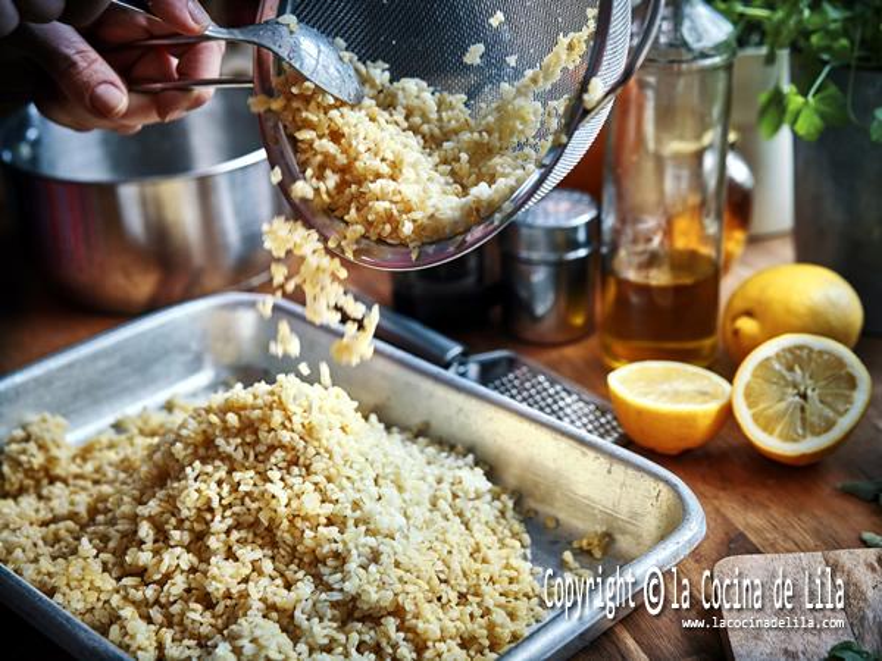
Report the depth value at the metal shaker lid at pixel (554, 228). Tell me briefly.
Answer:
About 1054 millimeters from the camera.
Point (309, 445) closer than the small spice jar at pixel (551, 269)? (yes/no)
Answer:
Yes
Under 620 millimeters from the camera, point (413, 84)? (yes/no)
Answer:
No
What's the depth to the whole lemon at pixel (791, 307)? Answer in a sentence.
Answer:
The whole lemon at pixel (791, 307) sits about 1019 millimeters away.
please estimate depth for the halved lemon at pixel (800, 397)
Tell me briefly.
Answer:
964 millimeters or so.
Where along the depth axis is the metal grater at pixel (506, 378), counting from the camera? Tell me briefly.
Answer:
Approximately 1026 millimeters.
